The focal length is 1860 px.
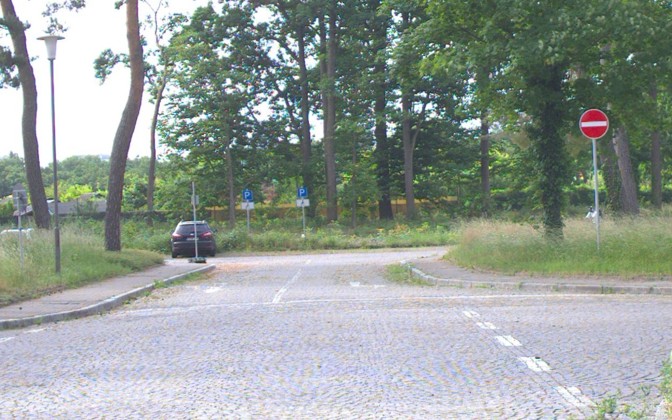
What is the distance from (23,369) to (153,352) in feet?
6.64

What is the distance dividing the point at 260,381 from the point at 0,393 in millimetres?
2281

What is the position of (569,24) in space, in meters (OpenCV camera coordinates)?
(4.96, -3.92, 39.46)

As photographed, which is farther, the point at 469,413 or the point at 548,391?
the point at 548,391

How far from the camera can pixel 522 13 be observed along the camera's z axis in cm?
3912

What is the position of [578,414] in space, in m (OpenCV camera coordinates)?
(1.74, 1.46, 13.32)

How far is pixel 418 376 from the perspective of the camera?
54.3ft

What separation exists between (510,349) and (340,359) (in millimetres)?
1957

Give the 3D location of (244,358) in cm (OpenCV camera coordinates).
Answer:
(-93, 151, 1904)

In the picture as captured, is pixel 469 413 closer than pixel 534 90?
Yes

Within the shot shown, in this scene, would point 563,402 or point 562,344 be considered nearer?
point 563,402

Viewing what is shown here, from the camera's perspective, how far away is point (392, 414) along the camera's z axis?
1353cm

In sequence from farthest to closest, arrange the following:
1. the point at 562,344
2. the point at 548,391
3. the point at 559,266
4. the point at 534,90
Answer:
1. the point at 534,90
2. the point at 559,266
3. the point at 562,344
4. the point at 548,391

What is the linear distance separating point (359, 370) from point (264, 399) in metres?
2.55

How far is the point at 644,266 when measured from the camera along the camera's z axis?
35.7 m

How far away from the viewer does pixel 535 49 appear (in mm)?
38956

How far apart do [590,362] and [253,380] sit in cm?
331

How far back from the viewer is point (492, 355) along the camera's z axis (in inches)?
727

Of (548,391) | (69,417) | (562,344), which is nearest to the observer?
(69,417)

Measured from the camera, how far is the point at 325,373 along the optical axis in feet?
55.7

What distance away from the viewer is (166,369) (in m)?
18.0

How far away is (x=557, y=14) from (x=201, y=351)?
22.2 meters

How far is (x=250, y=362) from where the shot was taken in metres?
18.5
